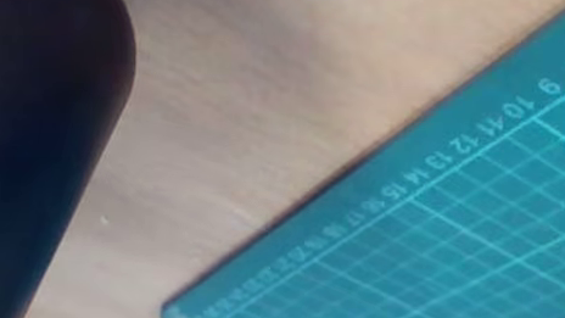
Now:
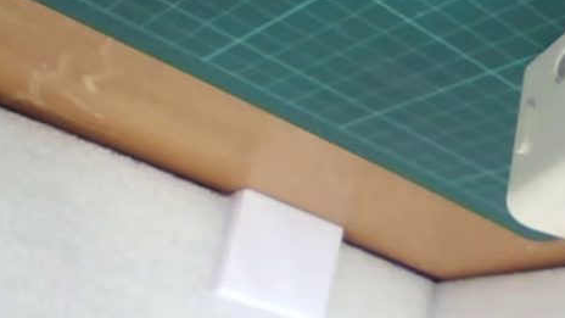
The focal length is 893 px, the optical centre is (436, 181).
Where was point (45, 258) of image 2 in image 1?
out of view
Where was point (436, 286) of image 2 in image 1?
out of view
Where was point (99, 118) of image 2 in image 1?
out of view
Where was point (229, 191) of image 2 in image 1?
out of view
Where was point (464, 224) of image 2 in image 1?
out of view
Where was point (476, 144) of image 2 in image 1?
out of view
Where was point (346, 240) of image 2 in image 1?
out of view
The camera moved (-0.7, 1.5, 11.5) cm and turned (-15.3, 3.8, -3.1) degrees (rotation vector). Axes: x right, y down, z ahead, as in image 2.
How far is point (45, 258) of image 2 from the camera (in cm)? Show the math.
Match in image 1: out of view, so can't triangulate
Depth ≈ 46.9 cm
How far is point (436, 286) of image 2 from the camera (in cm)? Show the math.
Match in image 1: out of view, so can't triangulate
Depth ≈ 64.5 cm
